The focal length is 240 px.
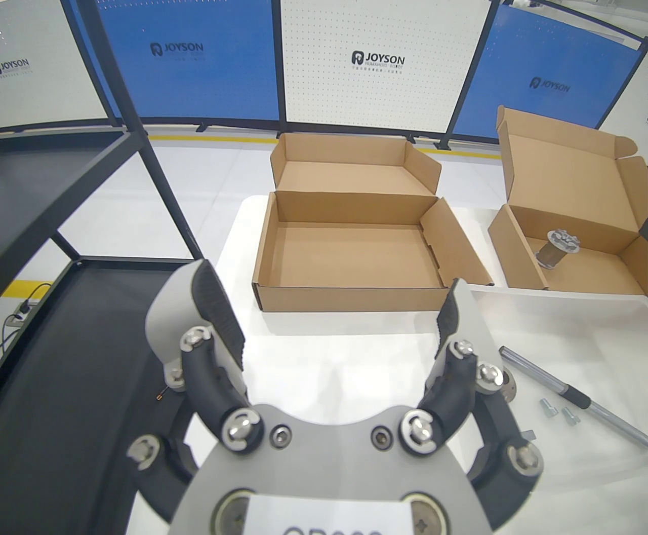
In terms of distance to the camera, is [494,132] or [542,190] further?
[494,132]

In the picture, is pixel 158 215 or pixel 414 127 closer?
pixel 158 215

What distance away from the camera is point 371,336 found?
1.108 feet

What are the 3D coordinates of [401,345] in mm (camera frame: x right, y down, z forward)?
(108, 105, 332)

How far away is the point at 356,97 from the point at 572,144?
1470mm

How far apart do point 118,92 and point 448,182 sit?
1.813 m

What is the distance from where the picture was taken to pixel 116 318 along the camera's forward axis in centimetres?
54.2

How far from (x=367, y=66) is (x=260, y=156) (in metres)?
0.942

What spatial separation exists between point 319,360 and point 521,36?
2.313 meters

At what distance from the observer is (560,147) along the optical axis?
508mm

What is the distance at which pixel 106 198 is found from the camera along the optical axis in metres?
1.453

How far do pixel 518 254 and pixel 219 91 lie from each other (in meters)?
2.039

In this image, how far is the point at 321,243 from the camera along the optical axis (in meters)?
0.446

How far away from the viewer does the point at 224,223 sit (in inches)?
52.95

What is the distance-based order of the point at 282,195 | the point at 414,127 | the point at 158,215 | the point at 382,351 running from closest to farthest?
1. the point at 382,351
2. the point at 282,195
3. the point at 158,215
4. the point at 414,127

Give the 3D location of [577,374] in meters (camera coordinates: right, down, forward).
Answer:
(0.367, 0.152, 0.316)

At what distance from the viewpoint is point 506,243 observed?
443 millimetres

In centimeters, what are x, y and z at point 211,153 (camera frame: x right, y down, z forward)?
(-85.0, -88.8, 182.2)

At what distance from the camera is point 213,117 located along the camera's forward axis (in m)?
1.772

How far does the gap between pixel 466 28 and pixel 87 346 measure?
7.571ft

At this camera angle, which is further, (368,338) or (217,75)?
(217,75)

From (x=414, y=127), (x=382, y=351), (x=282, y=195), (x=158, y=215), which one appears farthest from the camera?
(x=414, y=127)

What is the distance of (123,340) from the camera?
1.651ft
